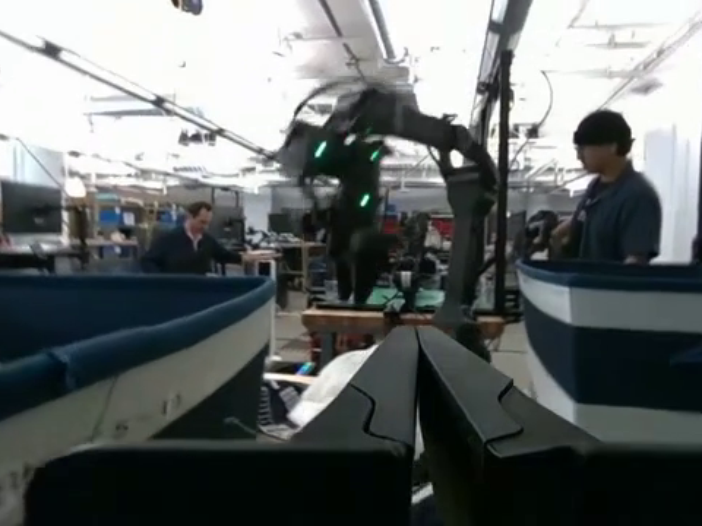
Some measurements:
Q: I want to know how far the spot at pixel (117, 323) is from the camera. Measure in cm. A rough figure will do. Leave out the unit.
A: 31
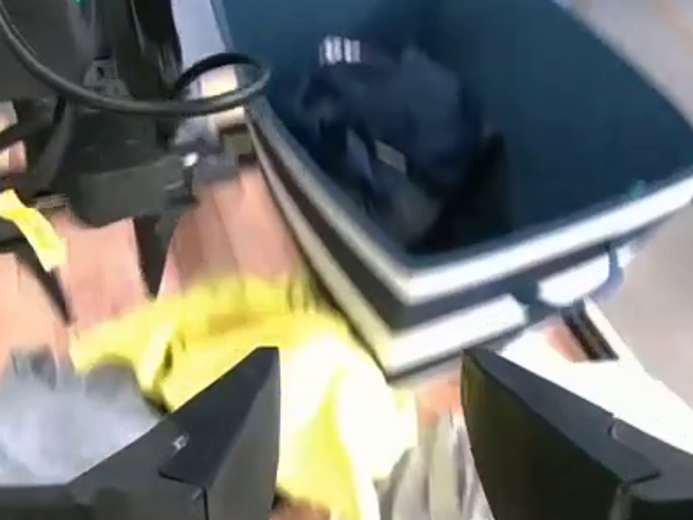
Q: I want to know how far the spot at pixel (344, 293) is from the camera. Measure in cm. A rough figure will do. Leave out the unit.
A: 48
